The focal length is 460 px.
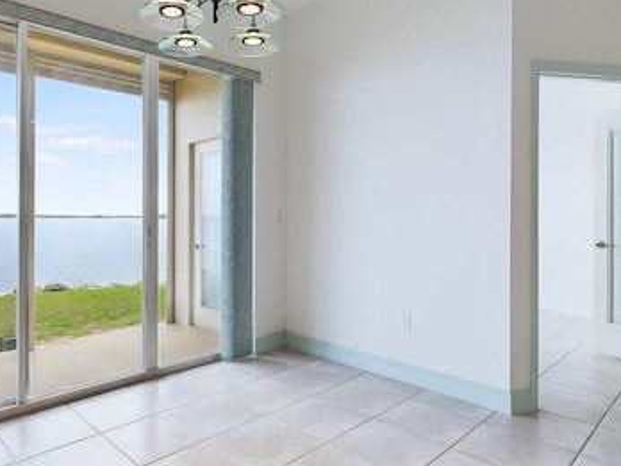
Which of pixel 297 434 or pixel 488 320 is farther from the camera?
pixel 488 320

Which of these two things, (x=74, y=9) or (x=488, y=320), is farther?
(x=488, y=320)

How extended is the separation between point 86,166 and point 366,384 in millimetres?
2686

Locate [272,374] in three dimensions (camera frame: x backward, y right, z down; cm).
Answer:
(-371, -34, 113)

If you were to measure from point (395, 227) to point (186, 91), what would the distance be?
2.42m

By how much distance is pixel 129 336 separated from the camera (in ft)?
13.5

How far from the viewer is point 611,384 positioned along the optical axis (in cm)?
400

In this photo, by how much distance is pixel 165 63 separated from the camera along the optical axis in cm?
351

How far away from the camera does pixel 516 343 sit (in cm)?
331

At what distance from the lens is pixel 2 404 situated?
258 centimetres

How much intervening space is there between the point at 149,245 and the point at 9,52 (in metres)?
1.62

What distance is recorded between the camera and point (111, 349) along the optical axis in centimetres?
383

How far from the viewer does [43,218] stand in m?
2.97

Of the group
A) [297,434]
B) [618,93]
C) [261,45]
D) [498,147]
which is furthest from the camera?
[618,93]

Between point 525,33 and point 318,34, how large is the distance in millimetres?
1656

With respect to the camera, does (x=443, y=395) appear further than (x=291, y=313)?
No

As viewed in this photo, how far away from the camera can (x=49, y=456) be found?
2.19 meters

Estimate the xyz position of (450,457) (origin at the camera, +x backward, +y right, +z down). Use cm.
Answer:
(-262, 69, 118)

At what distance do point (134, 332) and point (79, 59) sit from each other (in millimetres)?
2479

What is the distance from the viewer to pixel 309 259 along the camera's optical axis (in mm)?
4333

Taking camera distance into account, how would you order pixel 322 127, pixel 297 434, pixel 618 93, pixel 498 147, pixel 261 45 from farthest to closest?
pixel 618 93 → pixel 322 127 → pixel 498 147 → pixel 297 434 → pixel 261 45

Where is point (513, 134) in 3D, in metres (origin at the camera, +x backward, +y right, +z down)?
(-3.27, 1.23, -0.63)

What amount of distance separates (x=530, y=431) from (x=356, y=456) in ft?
3.80
